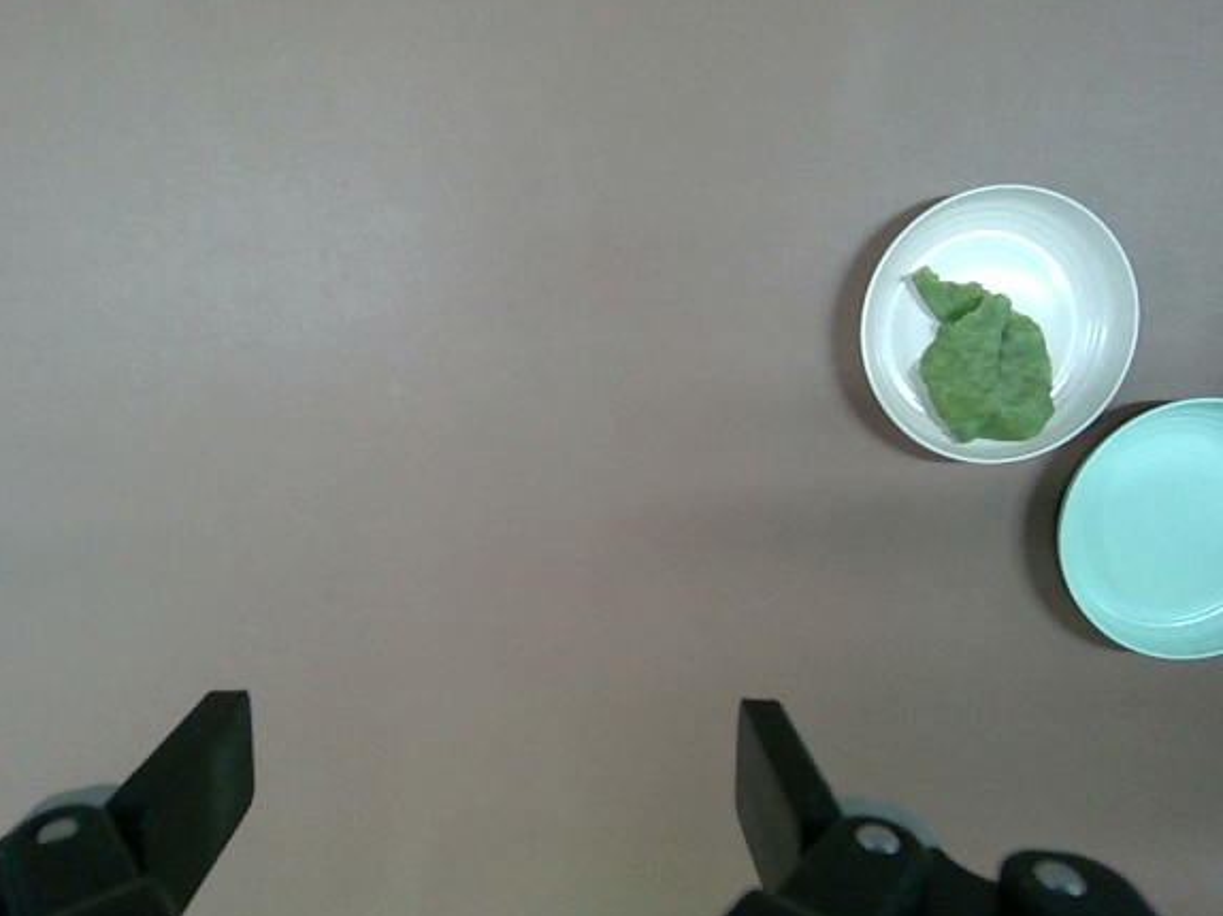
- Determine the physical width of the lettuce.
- 9.3 cm.
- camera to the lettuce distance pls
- 58.7 cm.
